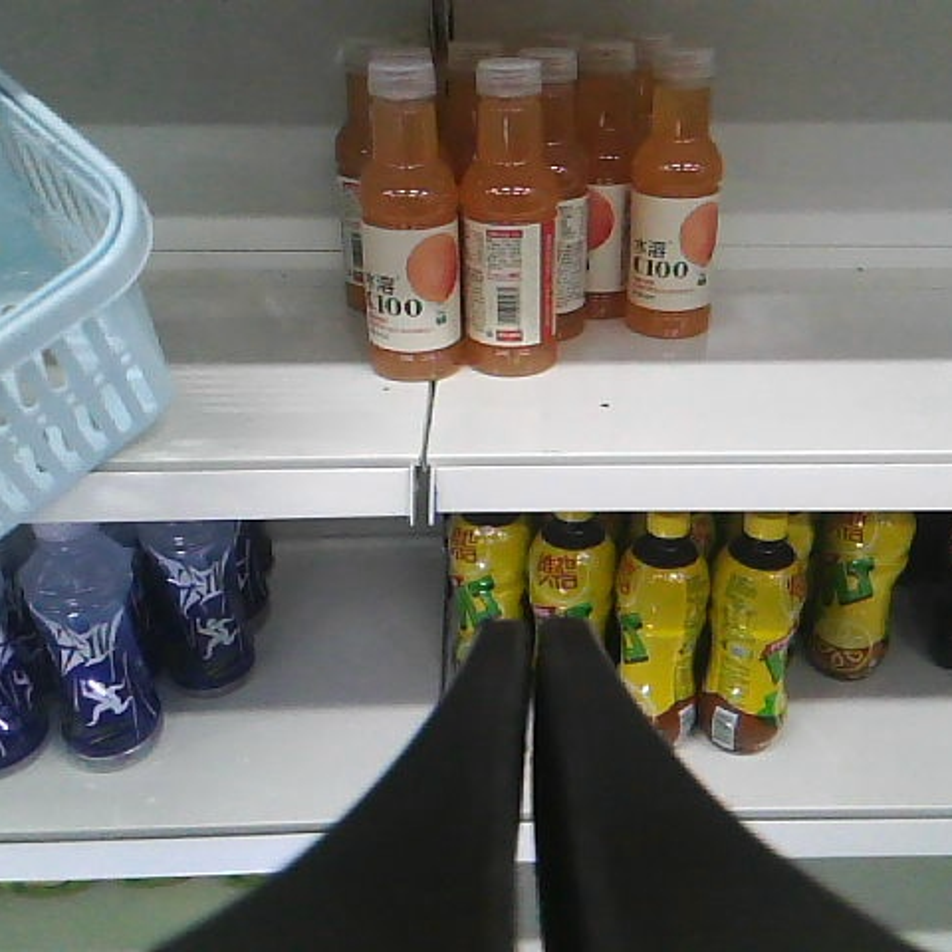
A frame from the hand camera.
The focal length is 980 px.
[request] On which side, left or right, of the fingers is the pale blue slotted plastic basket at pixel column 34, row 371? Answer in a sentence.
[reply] Aligning the TCP with the pale blue slotted plastic basket at pixel column 34, row 371 requires a shift to the left.
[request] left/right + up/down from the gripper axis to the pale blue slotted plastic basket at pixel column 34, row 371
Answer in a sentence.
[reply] Move the gripper 9.2 inches to the left and 2.6 inches down.
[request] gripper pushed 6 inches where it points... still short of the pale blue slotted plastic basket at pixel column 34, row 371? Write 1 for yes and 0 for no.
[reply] 1
